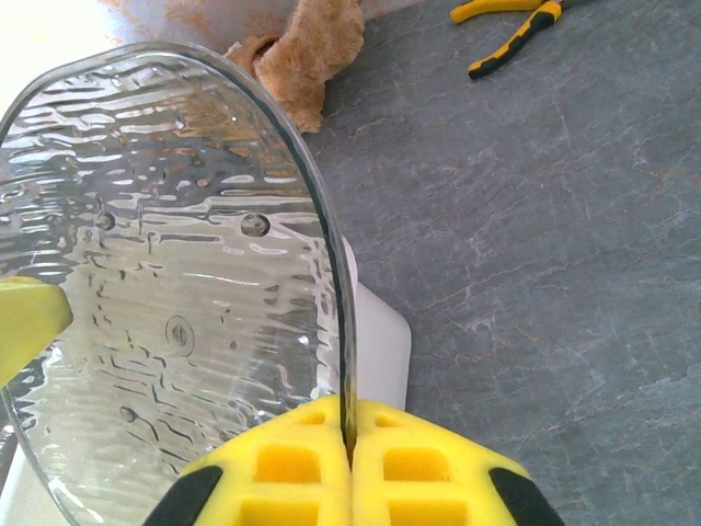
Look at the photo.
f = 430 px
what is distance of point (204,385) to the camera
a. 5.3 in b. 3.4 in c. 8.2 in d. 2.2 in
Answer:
a
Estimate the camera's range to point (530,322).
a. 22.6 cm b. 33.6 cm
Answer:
b
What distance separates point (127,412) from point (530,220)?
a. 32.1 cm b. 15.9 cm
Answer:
a
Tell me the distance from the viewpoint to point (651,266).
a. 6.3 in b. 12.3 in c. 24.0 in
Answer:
b
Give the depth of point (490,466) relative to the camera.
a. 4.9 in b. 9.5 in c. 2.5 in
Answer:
c
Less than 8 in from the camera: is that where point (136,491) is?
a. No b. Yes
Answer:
b
